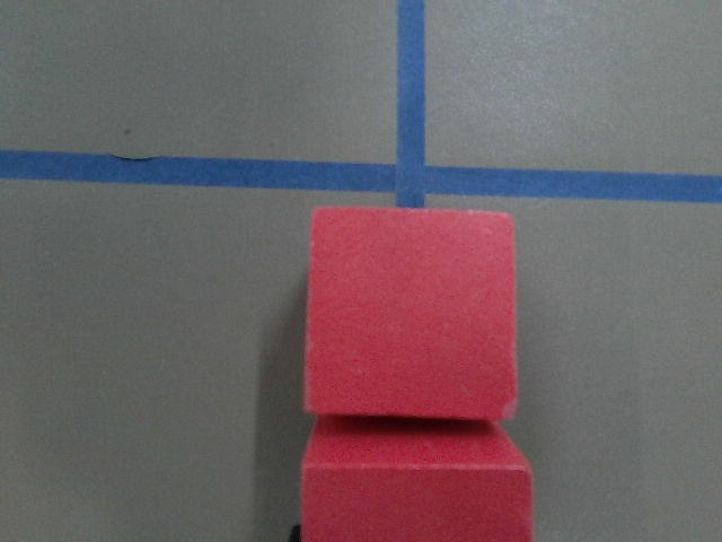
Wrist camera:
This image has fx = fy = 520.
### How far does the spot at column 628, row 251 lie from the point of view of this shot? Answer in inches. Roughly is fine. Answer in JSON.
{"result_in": 7}

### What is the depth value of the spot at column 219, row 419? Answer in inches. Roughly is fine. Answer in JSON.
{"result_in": 7}

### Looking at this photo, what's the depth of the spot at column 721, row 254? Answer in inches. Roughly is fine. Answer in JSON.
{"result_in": 7}

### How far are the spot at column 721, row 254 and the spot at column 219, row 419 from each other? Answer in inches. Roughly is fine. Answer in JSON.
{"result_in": 7}

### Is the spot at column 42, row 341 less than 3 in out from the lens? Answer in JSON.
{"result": false}

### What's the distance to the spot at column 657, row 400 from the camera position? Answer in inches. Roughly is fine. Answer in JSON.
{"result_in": 7}

